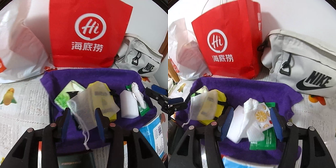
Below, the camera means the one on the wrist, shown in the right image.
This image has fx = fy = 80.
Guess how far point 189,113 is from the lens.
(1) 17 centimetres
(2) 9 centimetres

1

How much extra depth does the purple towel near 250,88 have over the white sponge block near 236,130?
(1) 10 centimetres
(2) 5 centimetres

1

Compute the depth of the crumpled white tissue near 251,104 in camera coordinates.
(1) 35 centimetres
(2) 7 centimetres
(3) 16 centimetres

3

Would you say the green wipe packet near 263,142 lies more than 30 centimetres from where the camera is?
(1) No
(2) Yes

1

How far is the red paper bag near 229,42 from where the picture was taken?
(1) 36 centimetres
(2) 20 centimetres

2

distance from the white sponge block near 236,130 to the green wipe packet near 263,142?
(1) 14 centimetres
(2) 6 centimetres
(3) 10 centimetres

2

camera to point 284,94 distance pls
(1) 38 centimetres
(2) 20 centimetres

2

